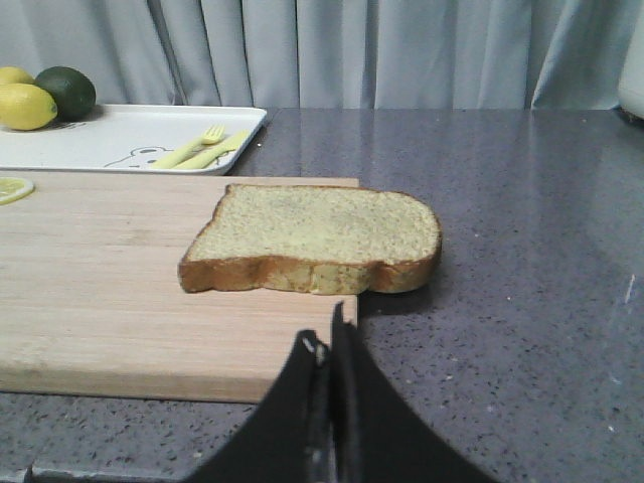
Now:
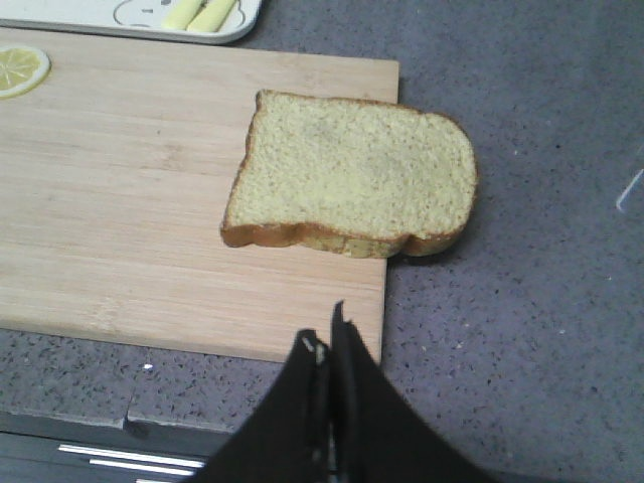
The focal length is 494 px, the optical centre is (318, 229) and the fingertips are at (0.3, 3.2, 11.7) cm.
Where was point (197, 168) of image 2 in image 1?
[162, 243]
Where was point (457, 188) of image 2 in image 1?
[420, 233]
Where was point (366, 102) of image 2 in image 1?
[328, 187]
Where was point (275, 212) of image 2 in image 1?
[238, 251]
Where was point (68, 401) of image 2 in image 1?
out of view
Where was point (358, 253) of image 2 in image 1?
[326, 286]
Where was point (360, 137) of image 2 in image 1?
[324, 205]
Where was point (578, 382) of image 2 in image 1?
[595, 405]
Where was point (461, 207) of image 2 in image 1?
[427, 245]
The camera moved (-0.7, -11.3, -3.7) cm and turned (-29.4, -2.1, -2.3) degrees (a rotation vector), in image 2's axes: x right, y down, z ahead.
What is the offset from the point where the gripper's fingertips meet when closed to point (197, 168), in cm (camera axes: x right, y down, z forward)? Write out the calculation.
In image 1: (162, 243)
Lens distortion: small
Without the rotation = (162, 243) rotated by (29.4, 2.1, 2.3) degrees = (168, -37)
Parallax in y = -37 - 168 = -205 px
Pixels from centre = -37 - 229 = -266 px
Depth = (focal length × move down - pixels from centre × move ahead) / parallax = (494 × (-11.3) - (-266) × (-3.7)) / (-205) = (-5582.2 - 984.2) / (-205) = -6566.4 / (-205) = 32.0 cm
Right of the camera = (x - centre x) × depth / focal length = (197 - 318) × 32.0 / 494 = -7.8 cm
Down from the camera = (y - centre y) × depth / focal length = (168 - 229) × 32.0 / 494 = -4.0 cm
Offset = (right, down, depth) - fingertips = (-7.8, -4.0, 32.0) - (0.3, 3.2, 11.7) = (-8.1, -7.2, 20.3) cm
Between the fingers? no
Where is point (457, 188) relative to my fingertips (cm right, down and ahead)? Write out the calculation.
In image 1: (420, 233)
Lens distortion: small
Without the rotation = (420, 233) rotated by (29.4, 2.1, 2.3) degrees = (461, -40)
Parallax in y = -40 - 188 = -228 px
Pixels from centre = -40 - 229 = -269 px
Depth = (focal length × move down - pixels from centre × move ahead) / parallax = (494 × (-11.3) - (-269) × (-3.7)) / (-228) = (-5582.2 - 995.3) / (-228) = -6577.5 / (-228) = 28.8 cm
Right of the camera = (x - centre x) × depth / focal length = (457 - 318) × 28.8 / 494 = 8.1 cm
Down from the camera = (y - centre y) × depth / focal length = (188 - 229) × 28.8 / 494 = -2.4 cm
Offset = (right, down, depth) - fingertips = (8.1, -2.4, 28.8) - (0.3, 3.2, 11.7) = (7.8, -5.6, 17.1) cm
Between the fingers? no
